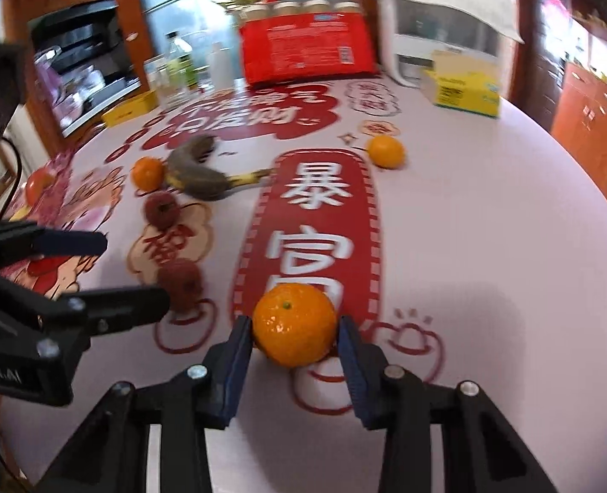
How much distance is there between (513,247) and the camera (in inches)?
6.24

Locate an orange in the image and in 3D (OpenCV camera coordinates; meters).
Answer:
[294,328], at (-0.004, 0.033, 0.103)

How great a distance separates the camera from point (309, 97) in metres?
0.400

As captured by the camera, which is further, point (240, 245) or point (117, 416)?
point (240, 245)

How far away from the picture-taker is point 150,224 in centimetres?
19.5

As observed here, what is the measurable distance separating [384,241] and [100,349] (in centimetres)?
21.7

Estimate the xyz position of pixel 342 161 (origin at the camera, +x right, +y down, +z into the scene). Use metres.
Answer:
(0.039, -0.083, 0.245)

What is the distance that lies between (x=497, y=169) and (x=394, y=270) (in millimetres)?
208

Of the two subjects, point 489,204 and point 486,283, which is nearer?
point 486,283

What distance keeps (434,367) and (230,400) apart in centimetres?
10.5

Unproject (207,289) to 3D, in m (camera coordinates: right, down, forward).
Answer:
(-0.062, 0.028, 0.161)

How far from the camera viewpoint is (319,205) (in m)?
0.204

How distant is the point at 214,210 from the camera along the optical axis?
21.3cm

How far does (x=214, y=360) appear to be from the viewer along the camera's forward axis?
8.2cm

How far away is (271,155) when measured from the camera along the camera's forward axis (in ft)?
0.874

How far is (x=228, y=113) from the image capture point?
0.388m

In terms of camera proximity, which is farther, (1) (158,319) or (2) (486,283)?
(2) (486,283)

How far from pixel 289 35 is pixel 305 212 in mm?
455
